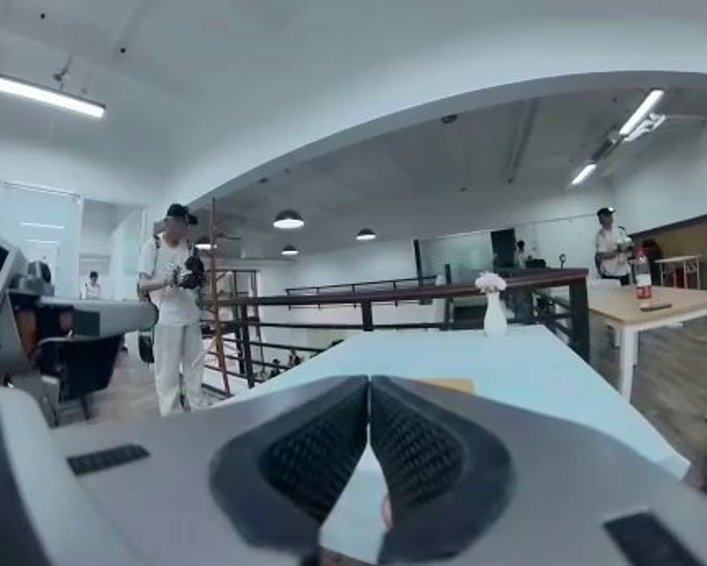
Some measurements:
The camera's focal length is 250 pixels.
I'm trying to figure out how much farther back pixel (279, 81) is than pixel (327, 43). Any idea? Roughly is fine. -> 0.3 m
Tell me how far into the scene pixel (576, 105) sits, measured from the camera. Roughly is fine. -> 2.4 m
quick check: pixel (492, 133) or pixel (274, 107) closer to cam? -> pixel (274, 107)
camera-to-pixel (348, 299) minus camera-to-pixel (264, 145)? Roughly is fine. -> -0.3 m
